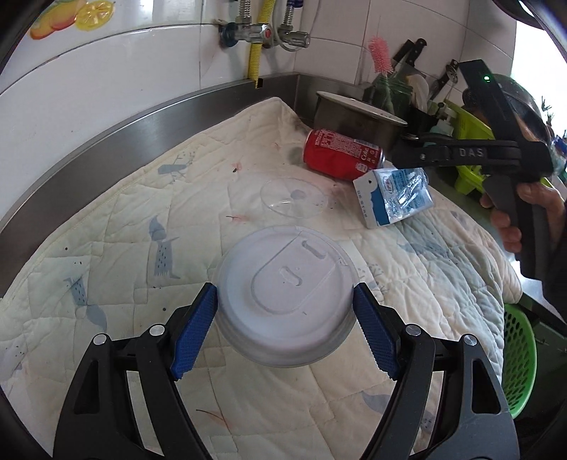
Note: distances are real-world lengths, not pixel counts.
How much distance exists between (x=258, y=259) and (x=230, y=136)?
26.3 centimetres

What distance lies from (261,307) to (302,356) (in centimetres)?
3.4

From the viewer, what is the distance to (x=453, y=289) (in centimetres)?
19.8

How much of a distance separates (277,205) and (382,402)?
0.238 m

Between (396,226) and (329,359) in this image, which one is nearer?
(329,359)

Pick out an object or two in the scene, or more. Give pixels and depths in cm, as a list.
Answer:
- quilted cloth (117, 230): 18.9 cm
- pot (358, 117): 30.4 cm

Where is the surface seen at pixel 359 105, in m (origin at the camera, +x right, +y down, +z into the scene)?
(0.167, -0.277, 0.415)

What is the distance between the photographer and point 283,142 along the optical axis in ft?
1.255

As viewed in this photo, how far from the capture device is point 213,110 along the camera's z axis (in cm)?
27.2

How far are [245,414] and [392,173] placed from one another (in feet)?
0.916

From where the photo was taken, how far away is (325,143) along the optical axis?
27.6 cm

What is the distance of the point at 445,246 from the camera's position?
0.805 feet

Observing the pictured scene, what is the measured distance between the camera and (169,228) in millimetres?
220

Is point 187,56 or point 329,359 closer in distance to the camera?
point 329,359

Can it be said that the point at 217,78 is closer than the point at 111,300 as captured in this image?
No

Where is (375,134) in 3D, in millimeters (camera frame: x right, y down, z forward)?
(151, -158, 320)

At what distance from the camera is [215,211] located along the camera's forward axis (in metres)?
0.246

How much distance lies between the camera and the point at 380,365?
71mm
